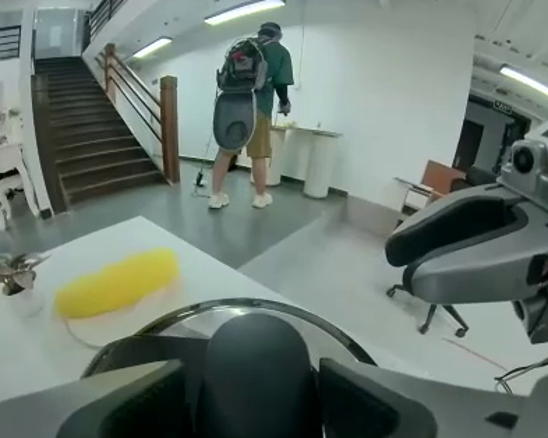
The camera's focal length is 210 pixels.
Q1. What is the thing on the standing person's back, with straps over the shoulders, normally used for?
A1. Carrying belongings

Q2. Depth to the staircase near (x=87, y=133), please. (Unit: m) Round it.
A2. It's 2.2 metres away.

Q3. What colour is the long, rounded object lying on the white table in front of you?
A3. Yellow

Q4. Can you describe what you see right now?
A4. A robot gripper is over a white table with a round metallic-rimmed item and a long rounded object on it, while a person wearing a backpack stands facing away near a staircase in a white-walled room.

